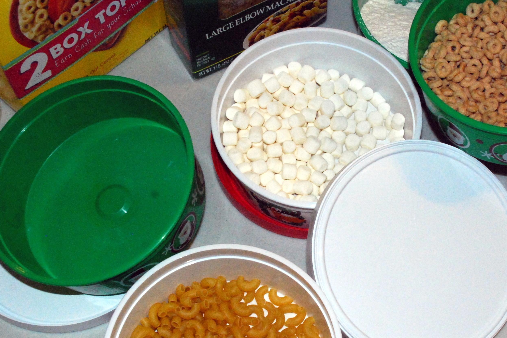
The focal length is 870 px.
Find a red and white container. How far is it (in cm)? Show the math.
Position in the image: (319, 57)
Edge pixels: (220, 155), (381, 48)
Apparent size = √((381 - 220)² + (155 - 48)²) = 193 px
Real size ≈ 15.6 cm
Distance from the camera = focal length × real size / apparent size = 870 × 15.6 / 193 = 70.3 cm
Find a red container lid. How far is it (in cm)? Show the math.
Position in the image: (246, 200)
Edge pixels: (210, 155), (305, 238)
Apparent size = √((305 - 210)² + (238 - 155)²) = 126 px
Real size ≈ 10.0 cm
Distance from the camera = focal length × real size / apparent size = 870 × 10.0 / 126 = 69.0 cm
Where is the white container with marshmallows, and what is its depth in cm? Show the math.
Position in the image: (308, 115)
Edge pixels: (224, 160), (400, 64)
Apparent size = √((400 - 224)² + (160 - 64)²) = 200 px
Real size ≈ 16.1 cm
Distance from the camera = focal length × real size / apparent size = 870 × 16.1 / 200 = 70.0 cm
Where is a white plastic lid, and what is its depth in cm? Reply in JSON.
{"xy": [418, 253], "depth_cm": 64.0}
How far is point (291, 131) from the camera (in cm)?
69.7
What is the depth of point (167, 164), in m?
0.70
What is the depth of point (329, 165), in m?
0.69
